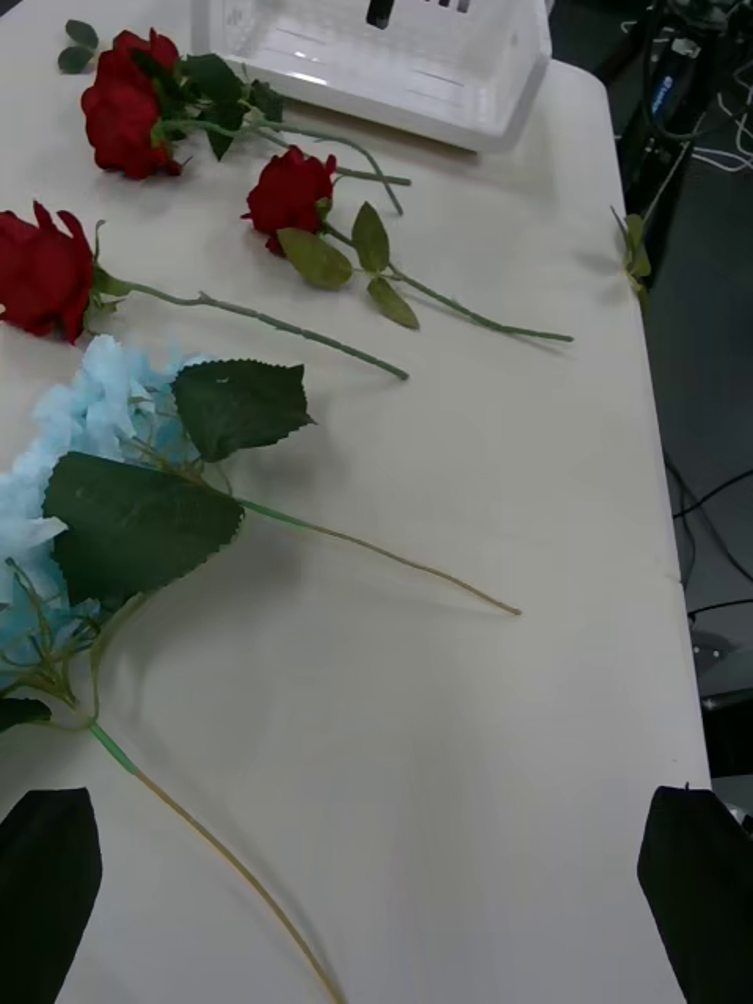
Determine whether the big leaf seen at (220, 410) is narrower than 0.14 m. yes
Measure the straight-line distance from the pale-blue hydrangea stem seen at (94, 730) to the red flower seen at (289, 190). 0.435 m
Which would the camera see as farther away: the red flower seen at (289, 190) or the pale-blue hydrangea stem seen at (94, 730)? the red flower
